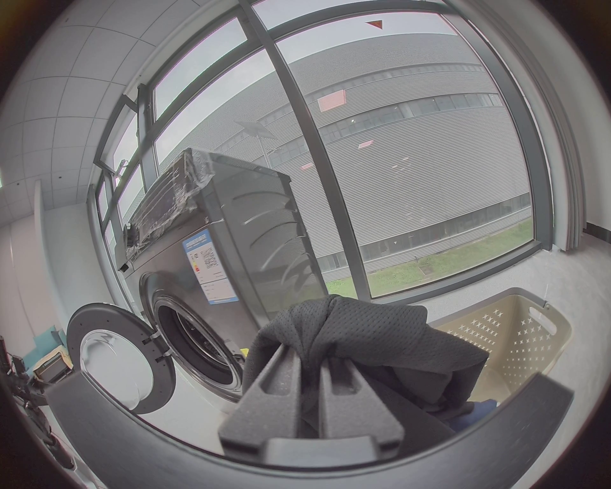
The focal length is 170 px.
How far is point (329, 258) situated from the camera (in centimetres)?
96.2

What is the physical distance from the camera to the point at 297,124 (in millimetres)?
787

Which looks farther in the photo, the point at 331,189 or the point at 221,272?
the point at 331,189

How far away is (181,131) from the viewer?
98.4 cm

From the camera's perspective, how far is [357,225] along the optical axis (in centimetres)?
90.6

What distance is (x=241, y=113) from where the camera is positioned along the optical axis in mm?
844

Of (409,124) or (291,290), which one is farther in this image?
(409,124)

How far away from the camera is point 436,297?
0.80 metres

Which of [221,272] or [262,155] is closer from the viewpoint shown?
[221,272]

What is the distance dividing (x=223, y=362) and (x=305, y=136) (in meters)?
1.00

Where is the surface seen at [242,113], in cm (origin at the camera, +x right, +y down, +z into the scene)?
(-39.7, -83.0, 84.1)

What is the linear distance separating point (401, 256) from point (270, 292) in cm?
87.6

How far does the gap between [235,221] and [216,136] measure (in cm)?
110.6

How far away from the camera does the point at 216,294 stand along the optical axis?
0.744ft

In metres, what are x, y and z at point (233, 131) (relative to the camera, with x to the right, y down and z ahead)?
(-0.467, -0.734, 0.891)

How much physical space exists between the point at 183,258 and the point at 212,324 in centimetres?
13.5

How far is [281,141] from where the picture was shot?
0.84 metres
